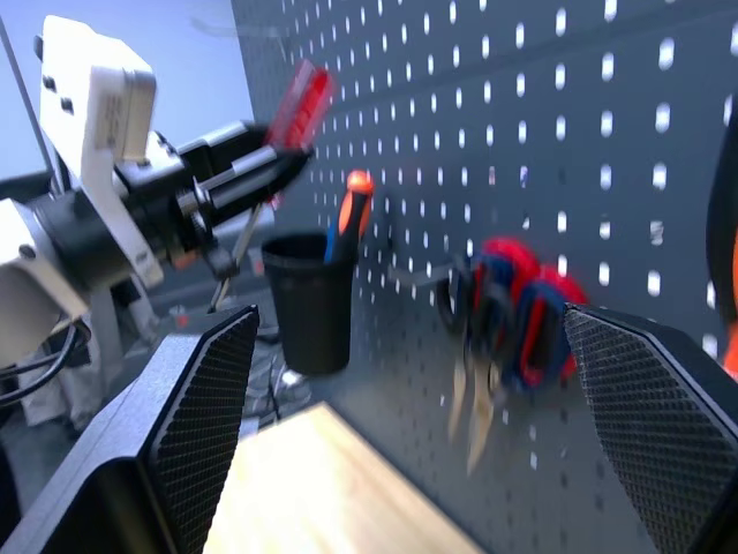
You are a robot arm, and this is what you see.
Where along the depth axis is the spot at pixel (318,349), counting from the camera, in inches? 14.9 in.
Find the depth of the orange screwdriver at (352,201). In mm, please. 334 mm.
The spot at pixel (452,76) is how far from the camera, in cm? 27.7 cm.
